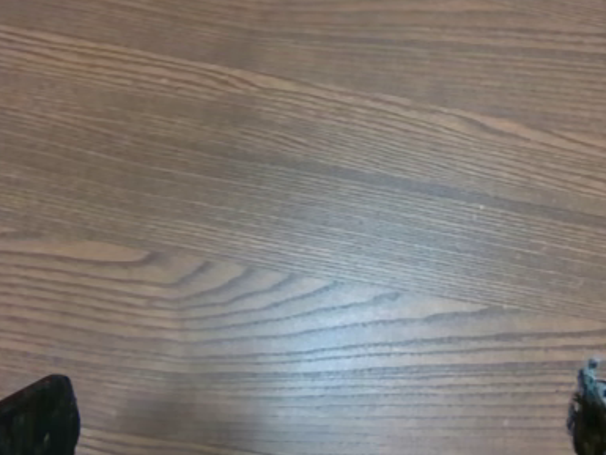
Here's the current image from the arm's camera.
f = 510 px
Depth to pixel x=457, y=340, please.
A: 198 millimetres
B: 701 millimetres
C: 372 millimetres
C: 372 millimetres
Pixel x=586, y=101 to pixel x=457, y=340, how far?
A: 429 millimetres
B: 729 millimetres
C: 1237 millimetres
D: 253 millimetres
D: 253 millimetres
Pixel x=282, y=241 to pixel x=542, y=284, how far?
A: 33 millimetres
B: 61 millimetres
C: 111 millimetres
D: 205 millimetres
D: 205 millimetres
